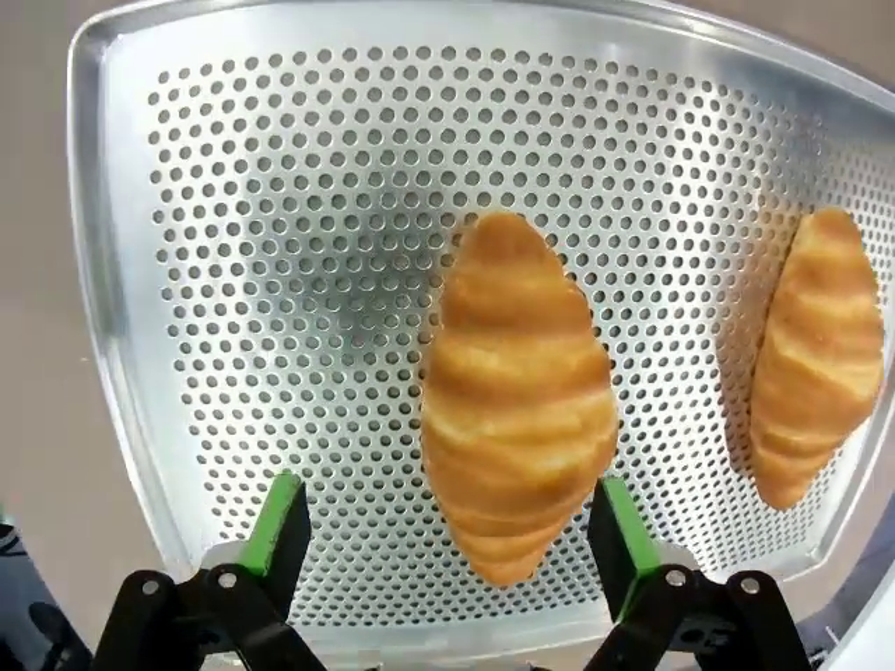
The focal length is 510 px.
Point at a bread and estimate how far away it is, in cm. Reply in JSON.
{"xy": [520, 422], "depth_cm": 14.6}
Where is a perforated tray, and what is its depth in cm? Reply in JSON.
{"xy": [284, 164], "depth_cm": 15.3}
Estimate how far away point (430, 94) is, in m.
0.151
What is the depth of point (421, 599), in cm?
22.8
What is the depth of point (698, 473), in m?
0.221
